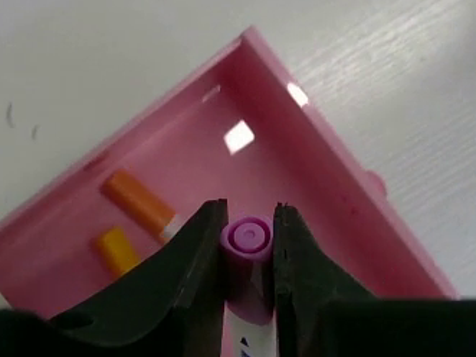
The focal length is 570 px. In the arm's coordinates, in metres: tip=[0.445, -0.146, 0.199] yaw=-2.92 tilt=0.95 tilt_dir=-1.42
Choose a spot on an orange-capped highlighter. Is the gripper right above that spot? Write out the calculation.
Orange-capped highlighter: at (125, 189)
Going straight down, the gripper lands at: (247, 216)
Gap right in the image ≈ -0.046 m
Gap up in the image ≈ 0.007 m
Image right, in the arm's axes = (cos(yaw), sin(yaw)) = (cos(-2.92), sin(-2.92)) = (-0.976, -0.220)
Image up, in the arm's axes = (-sin(yaw), cos(yaw)) = (0.220, -0.976)
Move = gap right × image right + gap up × image up = -0.046 × (-0.976, -0.220) + 0.007 × (0.220, -0.976) = (0.046, 0.003) m
Goal = tip + move = (0.445, -0.146) + (0.046, 0.003) = (0.491, -0.143) m
Distance to move = √(0.046² + 0.003²) = 0.046 m
Lined up (within 0.02 m)? 0.046 ≥ 0.02, so no
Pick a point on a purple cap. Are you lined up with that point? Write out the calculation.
Purple cap: at (246, 239)
Going straight down, the gripper lands at: (247, 216)
Gap right in the image ≈ -0.002 m
Gap up in the image ≈ -0.004 m
Image right, in the arm's axes = (cos(yaw), sin(yaw)) = (cos(-2.92), sin(-2.92)) = (-0.976, -0.220)
Image up, in the arm's axes = (-sin(yaw), cos(yaw)) = (0.220, -0.976)
Move = gap right × image right + gap up × image up = -0.002 × (-0.976, -0.220) + (-0.004) × (0.220, -0.976) = (0.001, 0.004) m
Goal = tip + move = (0.445, -0.146) + (0.001, 0.004) = (0.446, -0.142) m
Distance to move = √(0.001² + 0.004²) = 0.004 m
Lined up (within 0.02 m)? 0.004 < 0.02, so yes
